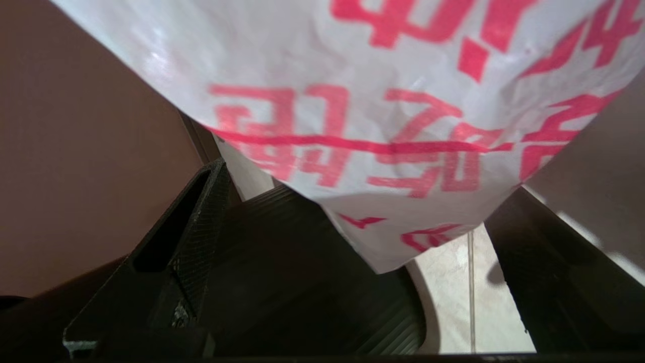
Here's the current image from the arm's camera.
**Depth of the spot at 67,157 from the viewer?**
57.4 cm

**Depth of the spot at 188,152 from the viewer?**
67.3 cm

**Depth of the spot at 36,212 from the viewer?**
57.6 cm

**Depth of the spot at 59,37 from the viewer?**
51.7 cm

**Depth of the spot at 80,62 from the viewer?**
53.9 cm

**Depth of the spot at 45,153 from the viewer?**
55.6 cm

